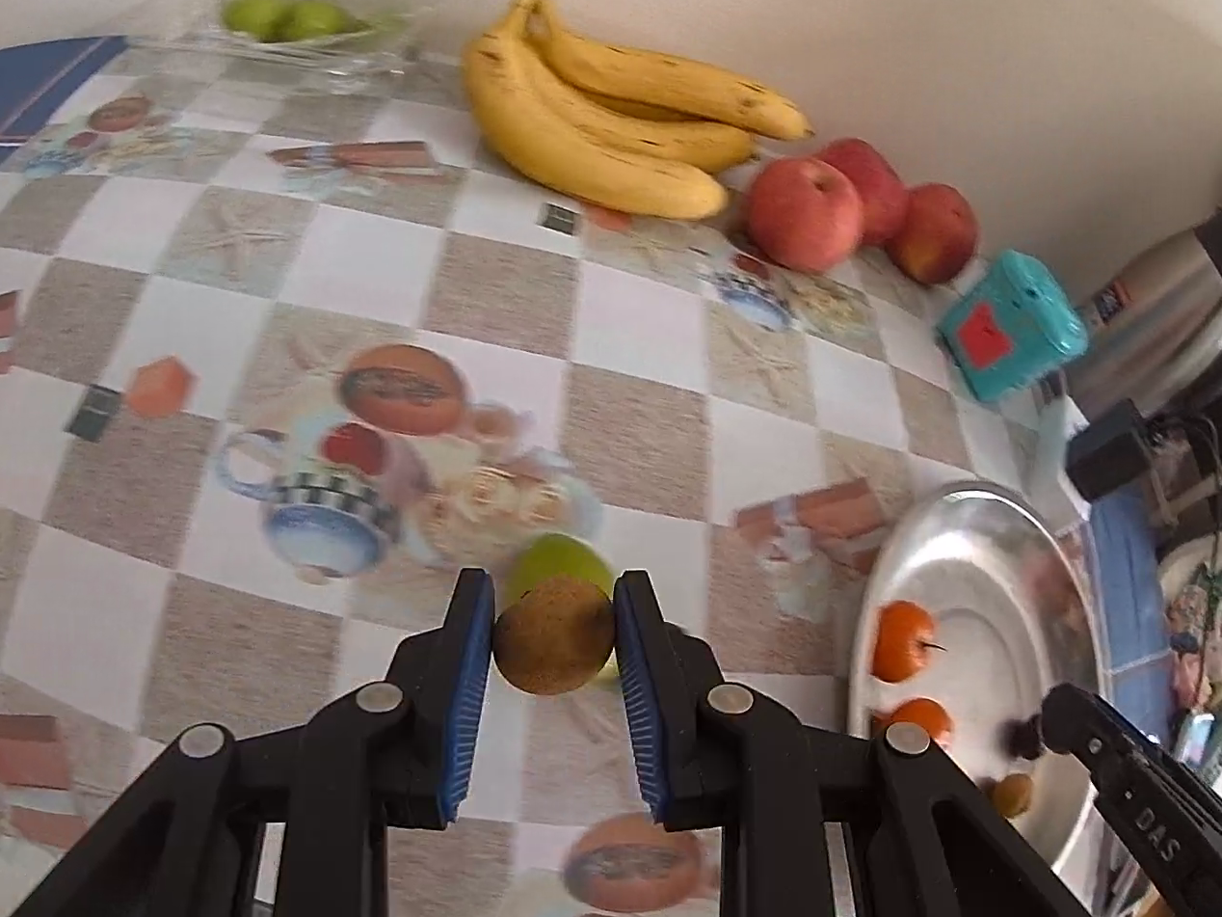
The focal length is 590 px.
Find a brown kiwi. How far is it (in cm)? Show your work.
Location: (554, 635)
Endpoints: (502, 674), (609, 602)
Span in the image = sqrt((609 - 502)^2 + (674 - 602)^2) = 129 px
Actual span: about 2.8 cm
Distance = focal length * actual span / span in the image = 590 * 2.8 / 129 = 12.8 cm
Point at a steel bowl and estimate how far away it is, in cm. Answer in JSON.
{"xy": [971, 552], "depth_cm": 26.6}
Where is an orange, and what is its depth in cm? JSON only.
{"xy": [934, 710], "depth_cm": 19.2}
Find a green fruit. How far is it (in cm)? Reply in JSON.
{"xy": [259, 13], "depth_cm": 30.6}
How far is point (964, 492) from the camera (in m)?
0.247
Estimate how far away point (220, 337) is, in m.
0.224
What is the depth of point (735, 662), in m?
0.215
